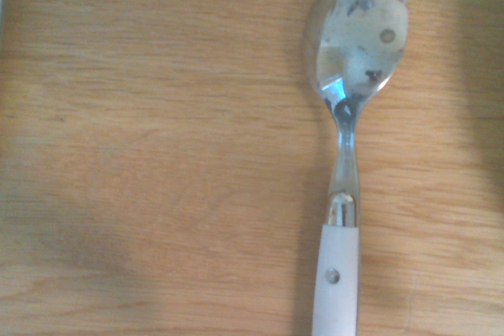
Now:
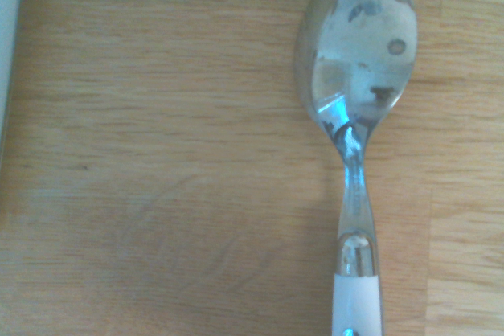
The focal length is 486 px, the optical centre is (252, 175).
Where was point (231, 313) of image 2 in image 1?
[185, 248]
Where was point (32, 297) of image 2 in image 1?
[15, 230]
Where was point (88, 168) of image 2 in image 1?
[63, 120]
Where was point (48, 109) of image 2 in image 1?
[30, 68]
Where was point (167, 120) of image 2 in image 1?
[133, 80]
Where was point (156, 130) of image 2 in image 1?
[123, 89]
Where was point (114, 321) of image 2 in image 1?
[85, 252]
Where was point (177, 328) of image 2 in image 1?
[138, 259]
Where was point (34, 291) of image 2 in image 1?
[16, 224]
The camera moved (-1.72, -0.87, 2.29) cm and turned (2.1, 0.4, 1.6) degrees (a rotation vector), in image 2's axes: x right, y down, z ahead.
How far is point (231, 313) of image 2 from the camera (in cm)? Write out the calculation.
In image 1: (185, 248)
Lens distortion: small
With the camera's turn undone = (185, 248) rotated by (-2.1, -0.4, -1.6) degrees = (183, 268)
Shift in x = 183 - 231 = -48 px
Pixels from centre = 183 - 252 = -69 px
Depth = (focal length * move right - pixels from centre * move ahead) / shift = (486 * (-1.72) - (-69) * 2.29) / (-48) = (-835.92 - (-158.01)) / (-48) = -677.91 / (-48) = 14.1 cm
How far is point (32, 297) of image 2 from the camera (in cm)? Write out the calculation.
In image 1: (15, 230)
Lens distortion: small
With the camera's turn undone = (15, 230) rotated by (-2.1, -0.4, -1.6) degrees = (11, 255)
Shift in y = 255 - 297 = -42 px
Pixels from centre = 255 - 175 = 80 px
Depth = (focal length * move down - pixels from centre * move ahead) / shift = (486 * (-0.87) - 80 * 2.29) / (-42) = (-422.82 - 183.2) / (-42) = -606.02 / (-42) = 14.4 cm
